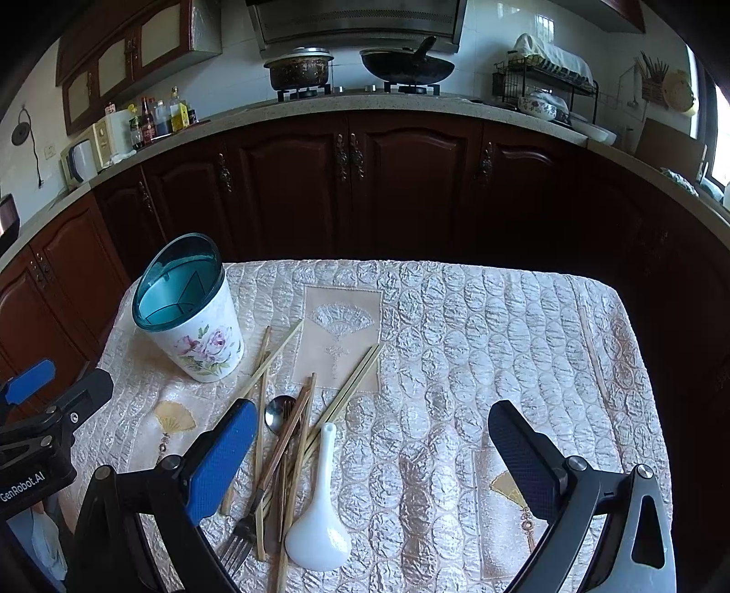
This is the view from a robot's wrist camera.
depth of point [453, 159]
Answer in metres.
It's about 0.779 metres away.

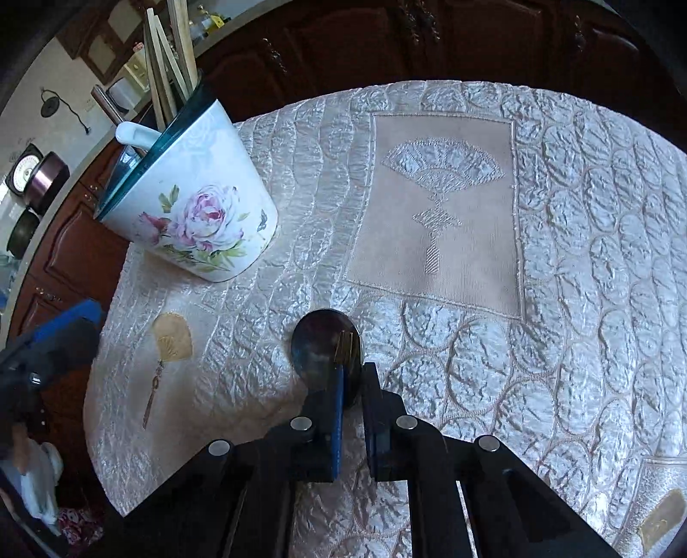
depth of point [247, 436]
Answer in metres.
It's about 0.131 metres away.

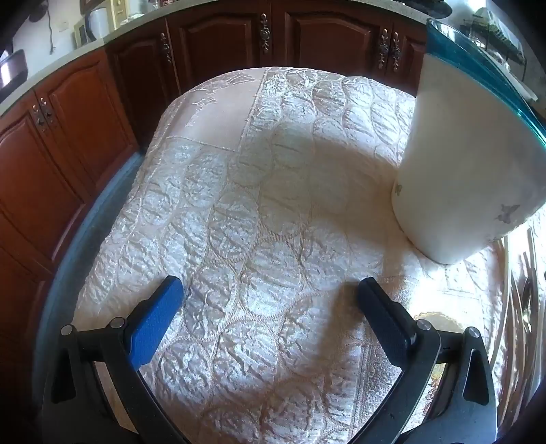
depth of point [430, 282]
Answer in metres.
It's about 0.107 metres away.

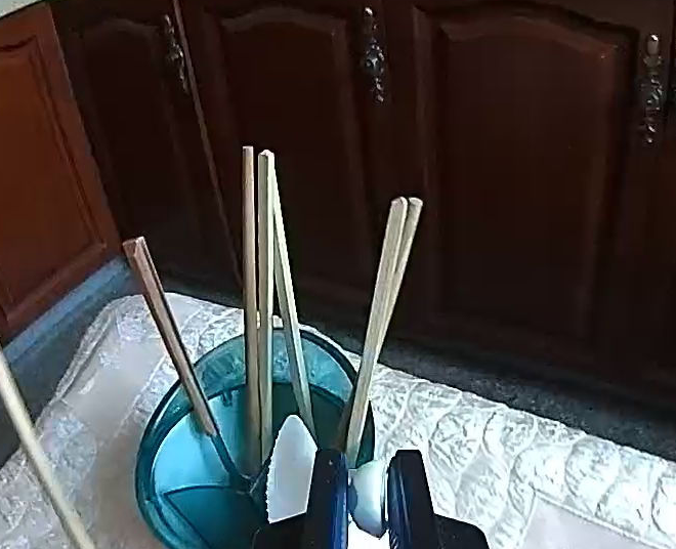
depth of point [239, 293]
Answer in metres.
It's about 1.417 metres away.

